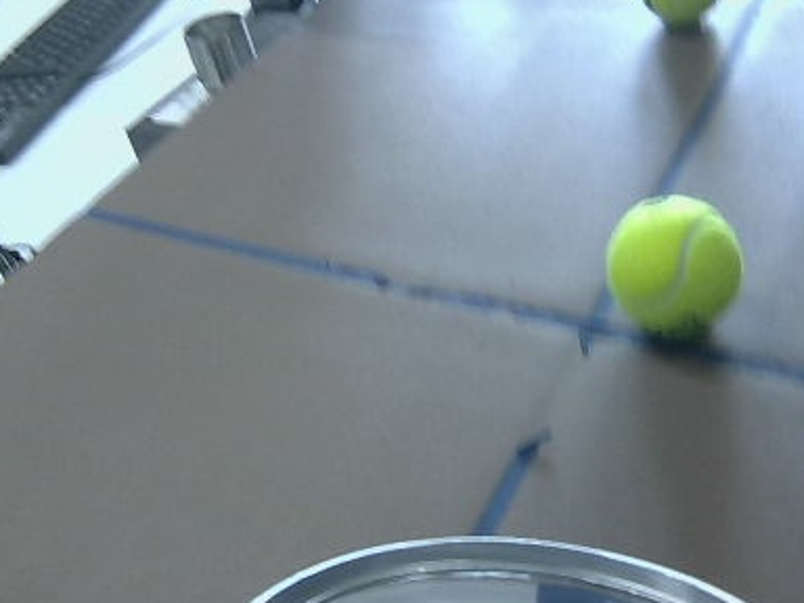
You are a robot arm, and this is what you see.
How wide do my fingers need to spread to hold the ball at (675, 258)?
6.6 cm
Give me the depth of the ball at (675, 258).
47.9 cm
